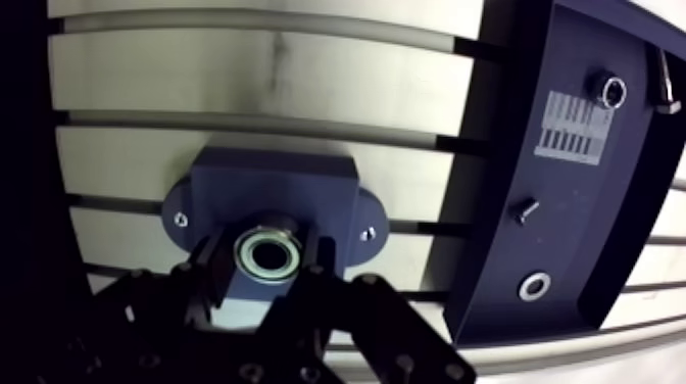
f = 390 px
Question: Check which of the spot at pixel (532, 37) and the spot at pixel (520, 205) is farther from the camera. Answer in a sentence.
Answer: The spot at pixel (520, 205) is the more distant one.

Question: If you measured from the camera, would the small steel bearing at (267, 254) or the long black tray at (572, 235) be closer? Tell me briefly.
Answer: The small steel bearing, it seems.

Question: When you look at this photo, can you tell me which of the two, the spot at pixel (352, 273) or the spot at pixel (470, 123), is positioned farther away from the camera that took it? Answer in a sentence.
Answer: The spot at pixel (352, 273), it's more distant.

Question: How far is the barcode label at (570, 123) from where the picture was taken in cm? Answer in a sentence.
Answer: The camera is 18.1cm from the barcode label at (570, 123).

